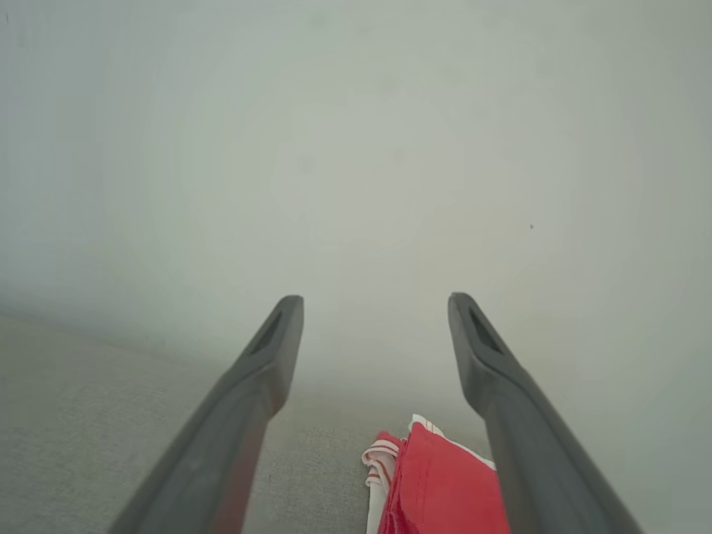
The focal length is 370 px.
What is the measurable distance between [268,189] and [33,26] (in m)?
0.288

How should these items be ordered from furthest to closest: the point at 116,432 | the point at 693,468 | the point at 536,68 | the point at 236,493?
the point at 693,468, the point at 536,68, the point at 116,432, the point at 236,493

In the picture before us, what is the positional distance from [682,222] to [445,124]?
0.287m

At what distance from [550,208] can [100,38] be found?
1.648 ft

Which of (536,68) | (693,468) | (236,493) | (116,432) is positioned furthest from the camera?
(693,468)

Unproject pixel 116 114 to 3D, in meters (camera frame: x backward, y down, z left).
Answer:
(-0.419, -0.163, 0.257)

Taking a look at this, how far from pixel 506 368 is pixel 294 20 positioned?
0.399 m

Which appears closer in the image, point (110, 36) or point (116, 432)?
point (116, 432)

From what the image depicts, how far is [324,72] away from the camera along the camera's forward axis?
1.241ft

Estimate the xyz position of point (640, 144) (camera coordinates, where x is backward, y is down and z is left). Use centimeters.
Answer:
(-35.4, -12.8, -29.3)

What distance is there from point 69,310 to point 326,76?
456 mm

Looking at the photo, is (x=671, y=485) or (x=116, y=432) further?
(x=671, y=485)

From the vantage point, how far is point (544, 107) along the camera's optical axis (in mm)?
358

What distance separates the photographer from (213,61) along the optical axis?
1.278ft

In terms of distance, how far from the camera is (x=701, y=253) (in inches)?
14.89

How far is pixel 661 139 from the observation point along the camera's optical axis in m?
0.349

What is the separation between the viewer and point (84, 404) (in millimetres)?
298

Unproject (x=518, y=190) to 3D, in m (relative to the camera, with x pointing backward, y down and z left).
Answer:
(-0.387, -0.083, -0.176)

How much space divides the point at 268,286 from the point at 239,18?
27.8 centimetres

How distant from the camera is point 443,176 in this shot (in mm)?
393

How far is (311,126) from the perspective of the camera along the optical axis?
39.6 centimetres

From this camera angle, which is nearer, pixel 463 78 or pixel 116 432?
pixel 116 432

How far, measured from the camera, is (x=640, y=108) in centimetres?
34.4
